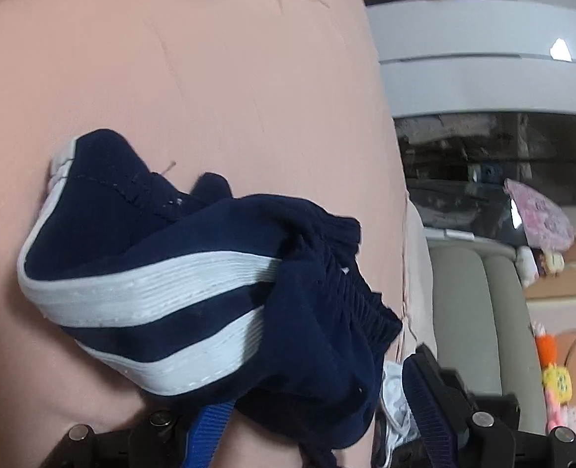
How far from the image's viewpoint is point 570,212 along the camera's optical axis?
1.569 metres

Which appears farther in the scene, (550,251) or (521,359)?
(550,251)

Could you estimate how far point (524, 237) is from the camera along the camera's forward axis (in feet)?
4.874

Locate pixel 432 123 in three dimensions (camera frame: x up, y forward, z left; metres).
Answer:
(0.771, 1.807, -0.932)

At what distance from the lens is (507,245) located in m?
1.503

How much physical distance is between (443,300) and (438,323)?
13.5 cm

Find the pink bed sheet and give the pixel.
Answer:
(177,88)

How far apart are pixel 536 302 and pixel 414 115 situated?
1.359 m

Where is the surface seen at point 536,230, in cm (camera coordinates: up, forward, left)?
(8.7, 145.5, -152.2)

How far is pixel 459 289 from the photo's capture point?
1308 millimetres

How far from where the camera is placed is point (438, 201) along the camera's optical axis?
83.87 inches

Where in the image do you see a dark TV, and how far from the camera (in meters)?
(498, 157), 1.756 meters

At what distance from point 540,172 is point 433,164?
84.5 centimetres

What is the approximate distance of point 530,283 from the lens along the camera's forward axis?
50.38 inches

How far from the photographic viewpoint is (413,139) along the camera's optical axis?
1.932 metres

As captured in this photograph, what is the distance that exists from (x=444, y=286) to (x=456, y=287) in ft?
0.208

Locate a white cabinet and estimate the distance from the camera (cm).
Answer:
[483, 58], 137.1 cm

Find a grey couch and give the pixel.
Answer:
(478, 315)

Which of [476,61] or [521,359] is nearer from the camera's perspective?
[521,359]

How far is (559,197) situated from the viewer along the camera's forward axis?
1.668 metres
